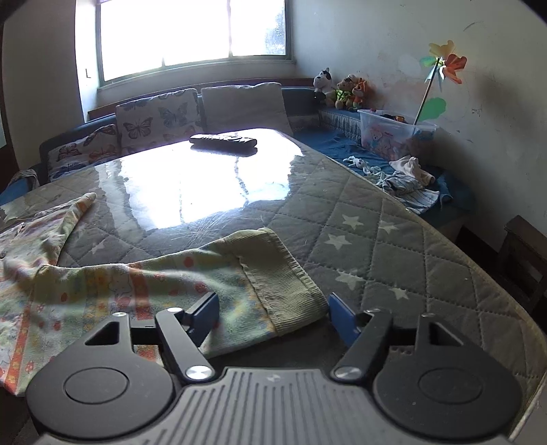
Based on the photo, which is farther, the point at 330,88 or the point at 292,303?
the point at 330,88

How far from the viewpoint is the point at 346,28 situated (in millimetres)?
1435

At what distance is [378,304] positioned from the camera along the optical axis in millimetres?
165

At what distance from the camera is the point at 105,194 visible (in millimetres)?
338

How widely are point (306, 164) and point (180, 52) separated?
256.7cm

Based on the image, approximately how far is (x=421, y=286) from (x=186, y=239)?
0.701 feet

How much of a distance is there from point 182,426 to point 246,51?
9.696ft

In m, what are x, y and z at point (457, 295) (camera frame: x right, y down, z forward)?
(0.149, 0.047, 0.162)

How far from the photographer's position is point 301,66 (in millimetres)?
2224

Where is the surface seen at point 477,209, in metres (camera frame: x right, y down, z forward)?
(1.049, -0.143, 0.990)

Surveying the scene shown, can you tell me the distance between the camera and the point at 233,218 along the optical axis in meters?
0.261

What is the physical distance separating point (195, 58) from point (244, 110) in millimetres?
1201

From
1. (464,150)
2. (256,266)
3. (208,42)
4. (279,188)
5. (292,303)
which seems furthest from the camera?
(208,42)

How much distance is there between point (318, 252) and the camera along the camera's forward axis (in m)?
0.213

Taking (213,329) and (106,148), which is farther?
(106,148)

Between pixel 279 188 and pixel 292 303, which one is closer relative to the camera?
pixel 292 303

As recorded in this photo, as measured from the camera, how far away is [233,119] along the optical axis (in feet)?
5.339

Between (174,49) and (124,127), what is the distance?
126.3 centimetres

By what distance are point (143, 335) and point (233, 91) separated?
183.6 centimetres

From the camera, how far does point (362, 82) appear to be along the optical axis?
150.1 cm

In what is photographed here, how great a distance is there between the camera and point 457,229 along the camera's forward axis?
3.550ft

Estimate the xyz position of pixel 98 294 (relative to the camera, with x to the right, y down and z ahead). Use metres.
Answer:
(-0.144, 0.047, 0.169)

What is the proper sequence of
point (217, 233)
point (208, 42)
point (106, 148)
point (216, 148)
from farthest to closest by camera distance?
point (208, 42) → point (106, 148) → point (216, 148) → point (217, 233)
